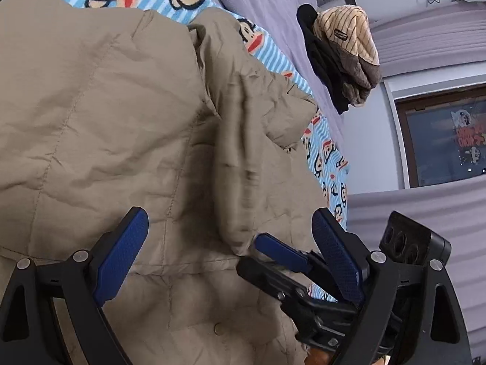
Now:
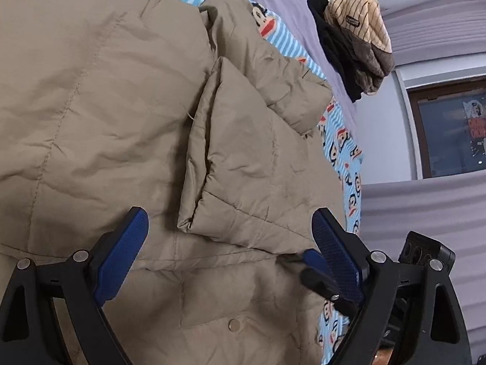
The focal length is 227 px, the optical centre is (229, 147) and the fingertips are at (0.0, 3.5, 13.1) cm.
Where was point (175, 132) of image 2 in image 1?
[165, 148]
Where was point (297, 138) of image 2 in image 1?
[280, 152]
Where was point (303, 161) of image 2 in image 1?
[285, 174]
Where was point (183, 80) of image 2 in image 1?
[173, 99]
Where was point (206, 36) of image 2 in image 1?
[194, 54]
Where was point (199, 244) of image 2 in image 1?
[186, 250]
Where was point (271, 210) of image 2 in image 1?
[255, 219]
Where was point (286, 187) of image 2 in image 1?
[267, 198]
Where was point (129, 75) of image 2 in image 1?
[122, 94]
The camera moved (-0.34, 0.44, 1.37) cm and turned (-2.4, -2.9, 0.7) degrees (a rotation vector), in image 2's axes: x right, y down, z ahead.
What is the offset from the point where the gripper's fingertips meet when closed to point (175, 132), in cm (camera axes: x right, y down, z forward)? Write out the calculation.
In image 1: (165, 148)
Lens distortion: small
Corrected for the turn = (165, 148) rotated by (2.4, 2.9, -0.7) degrees = (177, 139)
Shift in y = 139 - 132 = 7 px, too small to triangulate
Estimated depth ≈ 15.4 cm
Right of the camera = (x - centre x) * depth / focal length = (175 - 229) * 15.4 / 227 = -3.7 cm
Down from the camera = (y - centre y) * depth / focal length = (132 - 147) * 15.4 / 227 = -1.0 cm
Offset = (right, down, depth) - fingertips = (-3.7, -1.0, 15.4) - (0.0, 3.5, 13.1) = (-3.7, -4.5, 2.3) cm
Would closing now pinch that exact spot? no
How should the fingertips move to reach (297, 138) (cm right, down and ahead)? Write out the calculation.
In image 1: (280, 152)
Lens distortion: small
Corrected for the turn = (280, 152) rotated by (2.4, 2.9, -0.7) degrees = (292, 142)
Shift in x = 292 - 297 = -5 px, too small to triangulate
Estimated depth ≈ 27.0 cm
Right of the camera ≈ 8.5 cm
Down from the camera ≈ -1.1 cm
Offset = (right, down, depth) - fingertips = (8.5, -1.1, 27.0) - (0.0, 3.5, 13.1) = (8.5, -4.6, 13.9) cm
Would closing now pinch that exact spot? no
